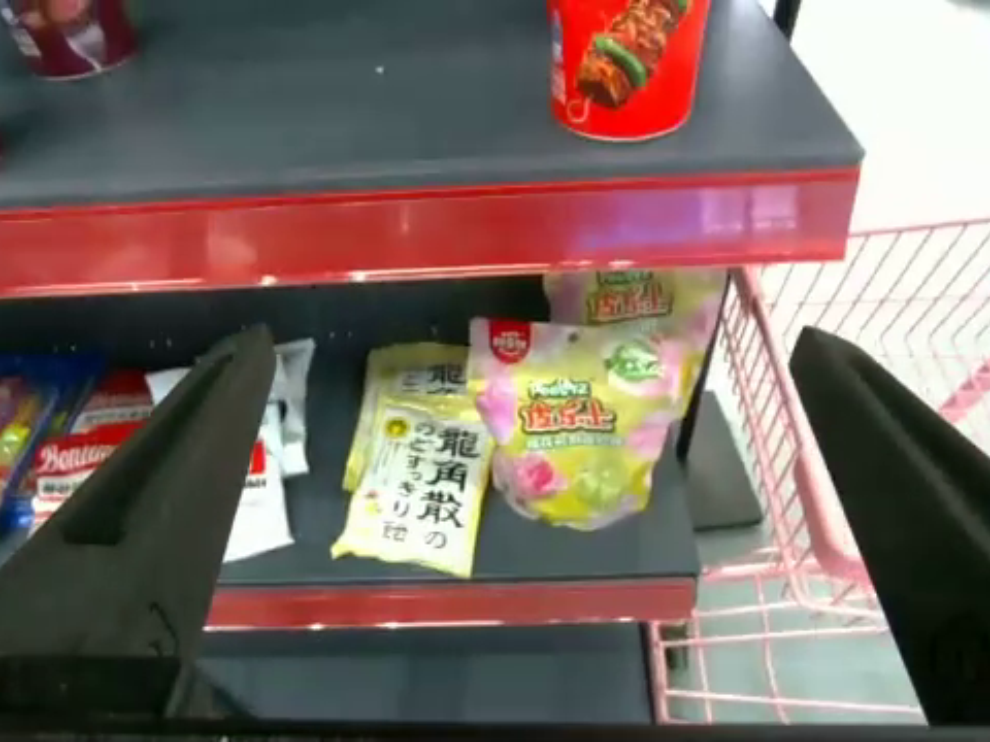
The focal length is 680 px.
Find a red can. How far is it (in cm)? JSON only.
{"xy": [625, 40], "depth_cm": 27.4}
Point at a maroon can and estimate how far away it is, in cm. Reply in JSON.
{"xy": [75, 40], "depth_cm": 38.7}
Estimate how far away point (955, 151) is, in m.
1.94
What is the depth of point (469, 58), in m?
0.39
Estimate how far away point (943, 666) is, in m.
0.08
